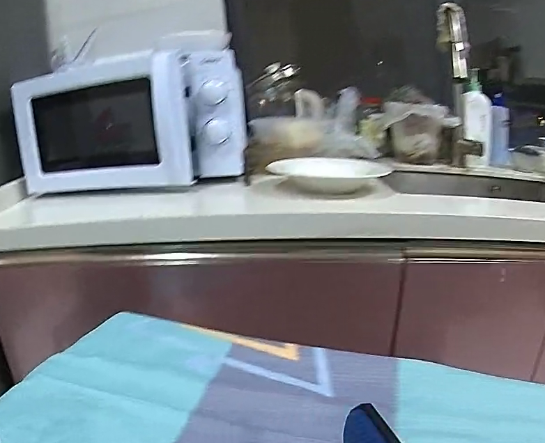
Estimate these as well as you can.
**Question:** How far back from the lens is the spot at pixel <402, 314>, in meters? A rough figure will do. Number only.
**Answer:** 0.66

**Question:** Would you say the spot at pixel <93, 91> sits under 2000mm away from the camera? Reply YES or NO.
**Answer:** YES

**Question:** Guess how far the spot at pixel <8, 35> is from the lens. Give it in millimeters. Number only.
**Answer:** 813

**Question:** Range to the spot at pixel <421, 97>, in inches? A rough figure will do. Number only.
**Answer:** 47

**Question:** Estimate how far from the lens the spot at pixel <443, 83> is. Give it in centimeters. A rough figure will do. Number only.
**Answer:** 122

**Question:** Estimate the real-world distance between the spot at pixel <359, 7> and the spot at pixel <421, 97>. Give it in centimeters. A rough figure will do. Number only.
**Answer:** 32

